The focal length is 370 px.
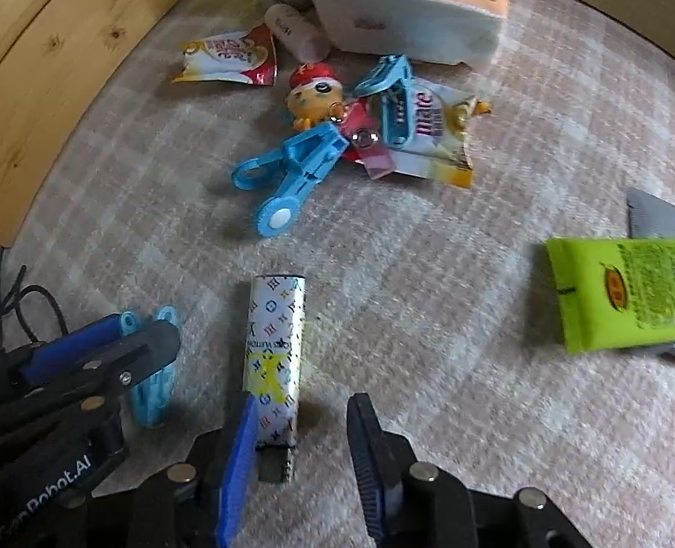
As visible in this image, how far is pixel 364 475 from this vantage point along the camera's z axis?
86 millimetres

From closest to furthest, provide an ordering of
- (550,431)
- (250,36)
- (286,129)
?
(550,431), (286,129), (250,36)

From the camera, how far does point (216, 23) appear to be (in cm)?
21.1

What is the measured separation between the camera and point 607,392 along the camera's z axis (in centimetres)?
11.2

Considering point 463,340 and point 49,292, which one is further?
point 49,292

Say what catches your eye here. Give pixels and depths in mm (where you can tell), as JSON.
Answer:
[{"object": "red-and-white sachet", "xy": [225, 57], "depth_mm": 174}, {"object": "tissue pack", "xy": [419, 19], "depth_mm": 130}, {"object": "green tube", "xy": [660, 290]}, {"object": "small doll", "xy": [319, 91], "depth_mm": 146}, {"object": "small white tube", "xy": [295, 34], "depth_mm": 165}, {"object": "grey pouch", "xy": [672, 229]}]

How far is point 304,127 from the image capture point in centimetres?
15.0

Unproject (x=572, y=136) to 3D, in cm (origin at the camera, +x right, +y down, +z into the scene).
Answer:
(11.0, -6.6, 13.9)

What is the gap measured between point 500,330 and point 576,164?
0.278ft

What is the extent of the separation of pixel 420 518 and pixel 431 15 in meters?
0.174

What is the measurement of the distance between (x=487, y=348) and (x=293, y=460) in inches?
3.34

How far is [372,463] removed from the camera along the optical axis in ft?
0.268

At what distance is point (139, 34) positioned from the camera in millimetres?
229

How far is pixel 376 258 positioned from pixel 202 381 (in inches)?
3.54

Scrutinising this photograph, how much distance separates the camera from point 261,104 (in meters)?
0.178

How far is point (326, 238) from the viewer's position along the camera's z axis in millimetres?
151

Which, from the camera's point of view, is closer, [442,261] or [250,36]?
[442,261]

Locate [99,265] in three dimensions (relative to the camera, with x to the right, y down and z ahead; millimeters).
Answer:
(-132, -8, 178)
